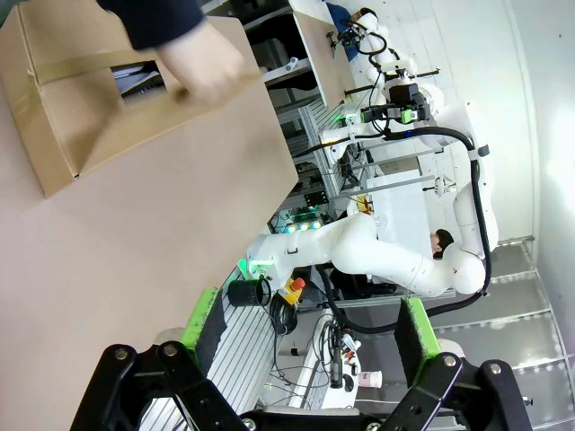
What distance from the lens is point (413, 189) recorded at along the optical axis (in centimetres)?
207.6

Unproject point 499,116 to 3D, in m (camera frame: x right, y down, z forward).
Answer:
(2.118, -1.195, 2.740)

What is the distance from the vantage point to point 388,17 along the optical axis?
2602 millimetres

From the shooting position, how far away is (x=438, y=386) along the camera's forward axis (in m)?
0.08

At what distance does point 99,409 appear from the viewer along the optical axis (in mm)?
67

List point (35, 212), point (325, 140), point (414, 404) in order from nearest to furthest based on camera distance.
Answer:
point (414, 404) → point (35, 212) → point (325, 140)

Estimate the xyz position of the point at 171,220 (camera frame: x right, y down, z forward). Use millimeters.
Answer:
(-229, -21, 574)

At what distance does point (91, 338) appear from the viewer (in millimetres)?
385

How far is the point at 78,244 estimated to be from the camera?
405 millimetres

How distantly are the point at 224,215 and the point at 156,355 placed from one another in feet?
2.14

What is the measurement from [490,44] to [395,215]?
2.20m

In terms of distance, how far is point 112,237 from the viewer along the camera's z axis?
18.05 inches

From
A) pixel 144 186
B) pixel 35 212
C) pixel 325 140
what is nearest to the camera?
pixel 35 212

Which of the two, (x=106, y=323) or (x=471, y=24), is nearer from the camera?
(x=106, y=323)

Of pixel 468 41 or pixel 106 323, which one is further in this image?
pixel 468 41

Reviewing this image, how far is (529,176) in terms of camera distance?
114.51 inches

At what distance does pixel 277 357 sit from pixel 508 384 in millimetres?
981

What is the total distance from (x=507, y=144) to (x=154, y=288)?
3563 millimetres

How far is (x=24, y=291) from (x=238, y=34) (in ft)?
3.04

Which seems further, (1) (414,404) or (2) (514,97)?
(2) (514,97)

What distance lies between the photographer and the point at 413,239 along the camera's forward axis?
203.9 cm

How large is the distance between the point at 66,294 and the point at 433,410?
465 mm

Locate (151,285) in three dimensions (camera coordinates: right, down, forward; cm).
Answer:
(-24.1, 9.2, 50.8)
